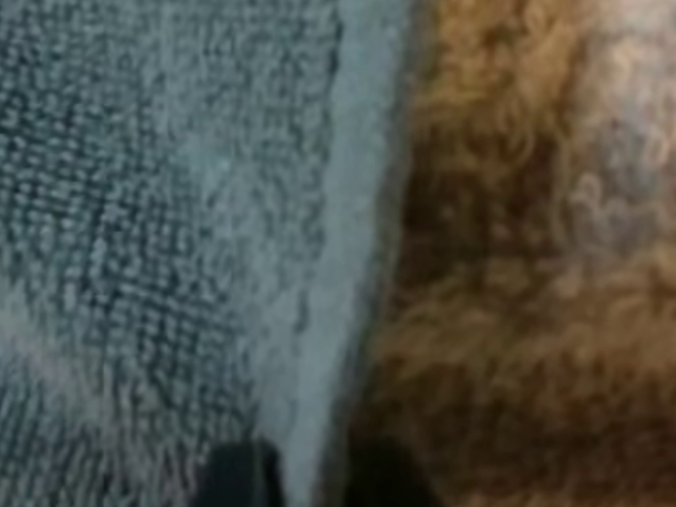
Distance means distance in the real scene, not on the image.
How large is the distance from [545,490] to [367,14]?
5.6 cm

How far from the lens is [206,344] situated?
0.128m

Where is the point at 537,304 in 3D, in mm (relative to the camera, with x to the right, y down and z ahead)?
(21, 5, 133)

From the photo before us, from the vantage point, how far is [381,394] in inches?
5.56

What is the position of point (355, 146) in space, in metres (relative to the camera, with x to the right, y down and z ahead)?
(0.002, -0.011, 0.121)

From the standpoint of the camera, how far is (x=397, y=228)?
4.91 inches

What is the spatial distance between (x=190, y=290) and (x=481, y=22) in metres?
0.042

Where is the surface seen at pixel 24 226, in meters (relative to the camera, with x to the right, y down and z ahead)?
(-0.036, -0.003, 0.136)

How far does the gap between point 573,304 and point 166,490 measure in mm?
47

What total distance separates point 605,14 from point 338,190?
32mm

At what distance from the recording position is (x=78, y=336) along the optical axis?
5.28 inches

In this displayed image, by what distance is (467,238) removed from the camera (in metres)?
0.134

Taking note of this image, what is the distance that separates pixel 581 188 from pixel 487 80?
0.015m

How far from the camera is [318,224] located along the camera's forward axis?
0.402 ft

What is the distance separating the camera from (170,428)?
129 millimetres

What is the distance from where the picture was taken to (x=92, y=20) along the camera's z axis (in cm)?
13.2

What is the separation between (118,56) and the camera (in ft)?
0.433

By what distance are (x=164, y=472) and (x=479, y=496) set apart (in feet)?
0.120
